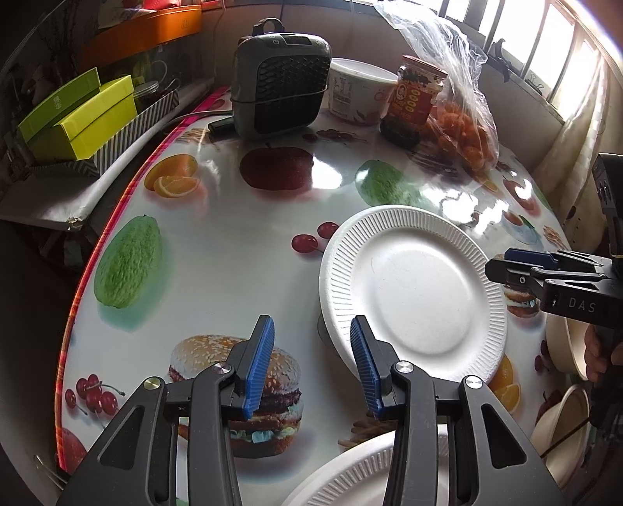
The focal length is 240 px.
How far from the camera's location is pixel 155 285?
157 mm

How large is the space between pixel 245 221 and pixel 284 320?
92 mm

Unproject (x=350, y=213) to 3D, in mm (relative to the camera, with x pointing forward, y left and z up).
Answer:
(215, -37, 43)

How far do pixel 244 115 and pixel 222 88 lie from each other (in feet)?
0.904

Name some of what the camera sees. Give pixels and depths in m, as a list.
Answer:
- jar (417, 101): 0.239 m
- white paper plate (417, 296): 0.172 m
- white tub (358, 93): 0.273 m
- grey fan heater (280, 90): 0.204 m

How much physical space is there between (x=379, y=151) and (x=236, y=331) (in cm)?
27.2

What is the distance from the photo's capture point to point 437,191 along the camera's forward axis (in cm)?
25.6

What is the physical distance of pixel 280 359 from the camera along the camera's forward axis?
14.5cm

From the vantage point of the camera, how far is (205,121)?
0.922ft

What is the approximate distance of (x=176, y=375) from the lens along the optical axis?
0.423ft

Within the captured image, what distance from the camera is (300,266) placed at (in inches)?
7.14

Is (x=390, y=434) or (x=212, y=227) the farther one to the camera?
(x=212, y=227)

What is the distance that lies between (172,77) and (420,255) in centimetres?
58.0

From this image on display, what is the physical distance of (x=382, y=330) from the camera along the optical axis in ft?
0.505

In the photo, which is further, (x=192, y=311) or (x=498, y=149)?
(x=498, y=149)

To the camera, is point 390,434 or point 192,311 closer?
point 390,434

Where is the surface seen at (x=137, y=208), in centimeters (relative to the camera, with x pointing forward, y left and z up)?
(19.2, 17.3, 5.4)

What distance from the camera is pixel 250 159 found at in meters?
0.243
